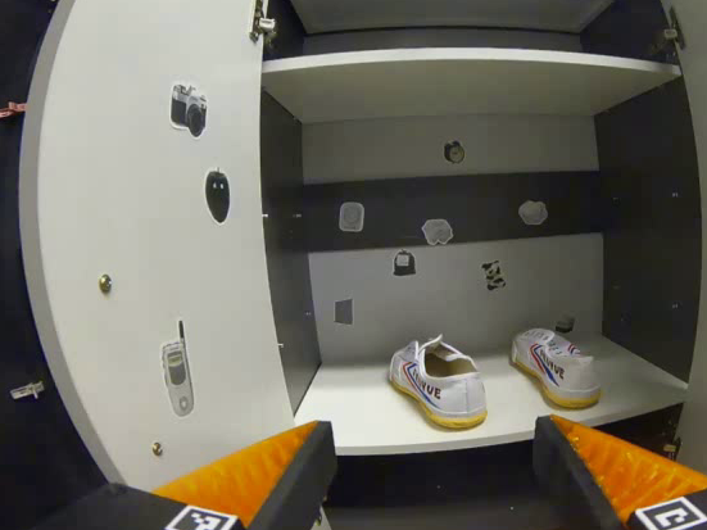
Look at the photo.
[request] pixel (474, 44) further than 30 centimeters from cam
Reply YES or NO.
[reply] YES
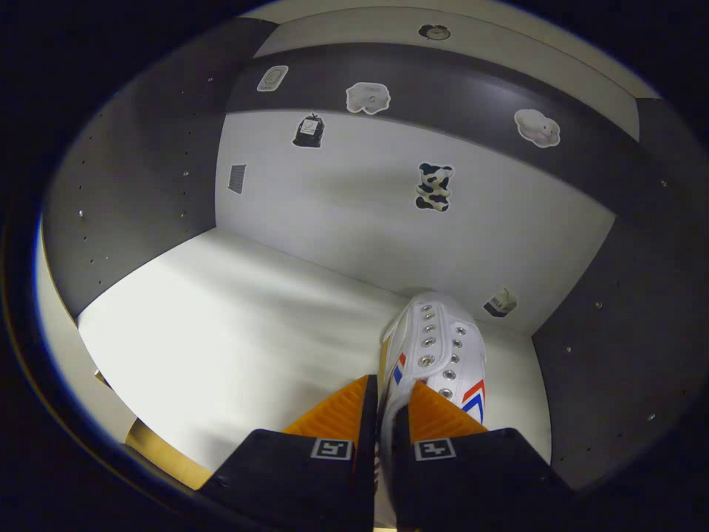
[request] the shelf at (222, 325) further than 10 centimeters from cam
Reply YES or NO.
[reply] YES
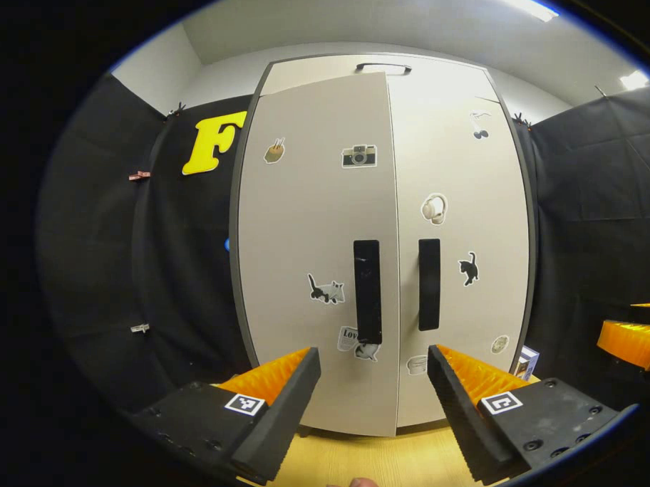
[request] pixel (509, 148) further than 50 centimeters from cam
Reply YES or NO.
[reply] NO
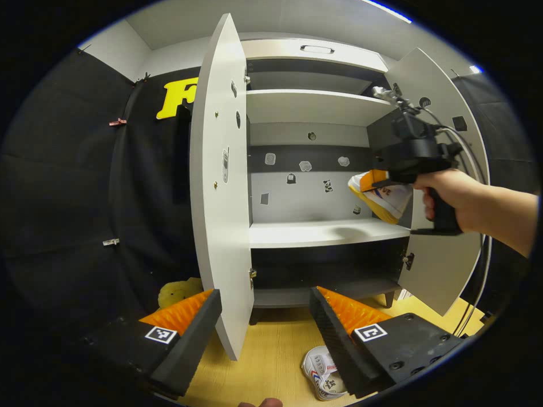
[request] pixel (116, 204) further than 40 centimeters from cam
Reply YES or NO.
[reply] YES
